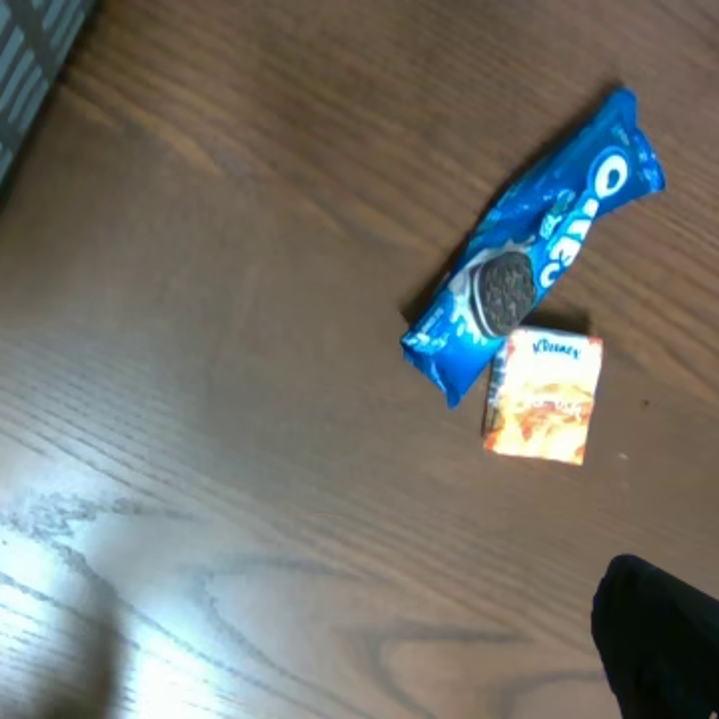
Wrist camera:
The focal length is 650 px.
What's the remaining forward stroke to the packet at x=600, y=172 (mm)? Close to 276 mm.
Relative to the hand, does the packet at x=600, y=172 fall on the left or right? It's right for the packet at x=600, y=172.
